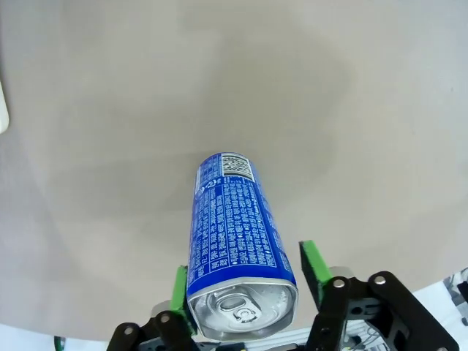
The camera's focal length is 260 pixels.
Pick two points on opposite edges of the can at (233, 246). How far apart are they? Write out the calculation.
True size: about 4.6 cm
Endpoints: (189, 246), (282, 246)
Size in the image = 282 - 189 = 93 px
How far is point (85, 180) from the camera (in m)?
0.22
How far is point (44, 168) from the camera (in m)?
0.21
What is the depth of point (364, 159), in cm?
23.2
